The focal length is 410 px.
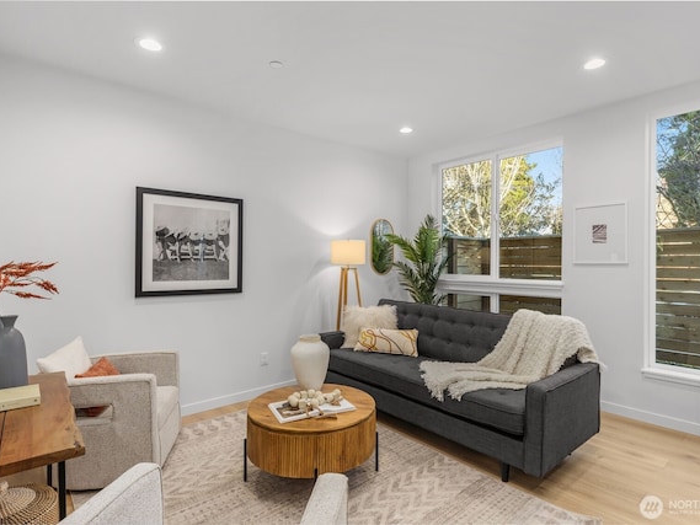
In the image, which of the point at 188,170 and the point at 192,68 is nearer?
the point at 192,68

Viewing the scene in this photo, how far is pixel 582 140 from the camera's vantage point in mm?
3545

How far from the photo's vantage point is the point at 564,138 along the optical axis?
369cm

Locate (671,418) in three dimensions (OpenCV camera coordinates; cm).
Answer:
(242, 118, 303)

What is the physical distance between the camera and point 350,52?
2.55 m

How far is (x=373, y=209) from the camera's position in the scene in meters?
4.80

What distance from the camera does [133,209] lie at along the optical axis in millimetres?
3162

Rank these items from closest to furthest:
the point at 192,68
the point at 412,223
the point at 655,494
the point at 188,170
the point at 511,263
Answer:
the point at 655,494, the point at 192,68, the point at 188,170, the point at 511,263, the point at 412,223

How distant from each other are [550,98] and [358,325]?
98.0 inches

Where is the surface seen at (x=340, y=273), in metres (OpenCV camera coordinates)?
(-0.10, 0.12, 4.47)

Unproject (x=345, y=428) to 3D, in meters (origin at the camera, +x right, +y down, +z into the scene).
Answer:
(-0.02, 0.87, 2.14)

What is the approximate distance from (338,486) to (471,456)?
1998mm

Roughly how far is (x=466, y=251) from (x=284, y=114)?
2.49m

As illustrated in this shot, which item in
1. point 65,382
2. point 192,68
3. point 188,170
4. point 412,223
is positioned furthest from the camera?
point 412,223

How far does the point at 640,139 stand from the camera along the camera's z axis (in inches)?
126

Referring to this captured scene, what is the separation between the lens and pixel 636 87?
3034mm

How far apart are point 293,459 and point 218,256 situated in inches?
79.1

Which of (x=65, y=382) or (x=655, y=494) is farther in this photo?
(x=655, y=494)

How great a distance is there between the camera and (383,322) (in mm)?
3789

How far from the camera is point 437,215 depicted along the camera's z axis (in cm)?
490

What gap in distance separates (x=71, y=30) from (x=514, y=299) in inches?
163

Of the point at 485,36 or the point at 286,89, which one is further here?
the point at 286,89

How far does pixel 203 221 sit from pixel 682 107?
3.86 metres
